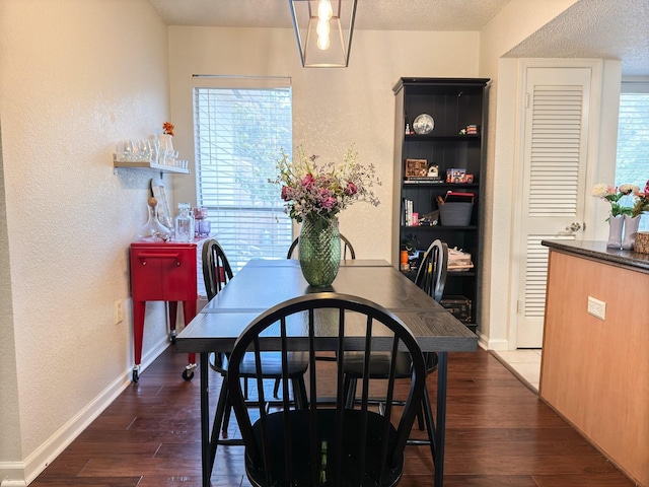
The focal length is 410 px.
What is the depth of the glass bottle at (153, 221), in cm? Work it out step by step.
Edge pixels: (153, 197), (153, 241)
Actual span ≈ 31.5 cm
Apparent span = 241 - 197 = 44 px
Depth = focal length * actual span / apparent span = 410 * 31.5 / 44 = 293.5 cm
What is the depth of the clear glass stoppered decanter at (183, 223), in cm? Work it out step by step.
Edge pixels: (184, 203), (184, 242)
Actual span ≈ 26.7 cm
Apparent span = 242 - 203 = 39 px
Depth = focal length * actual span / apparent span = 410 * 26.7 / 39 = 280.7 cm
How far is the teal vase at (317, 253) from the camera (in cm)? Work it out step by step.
Edge pixels: (319, 217), (321, 288)
Actual span ≈ 29.6 cm
Apparent span = sqrt((321 - 319)^2 + (288 - 217)^2) = 71 px
Depth = focal length * actual span / apparent span = 410 * 29.6 / 71 = 170.9 cm
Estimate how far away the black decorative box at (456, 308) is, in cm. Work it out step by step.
Edge pixels: (442, 298), (471, 322)
Actual span ≈ 30.6 cm
Apparent span = sqrt((471 - 442)^2 + (322 - 298)^2) = 38 px
Depth = focal length * actual span / apparent span = 410 * 30.6 / 38 = 330.2 cm
